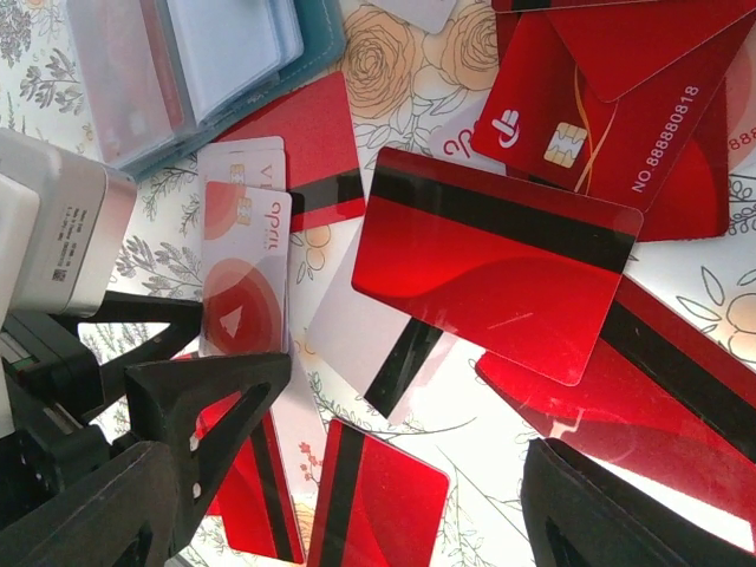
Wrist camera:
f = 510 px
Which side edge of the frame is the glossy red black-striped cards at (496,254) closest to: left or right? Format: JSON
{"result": "right"}
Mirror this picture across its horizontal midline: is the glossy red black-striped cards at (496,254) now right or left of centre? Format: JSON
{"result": "right"}
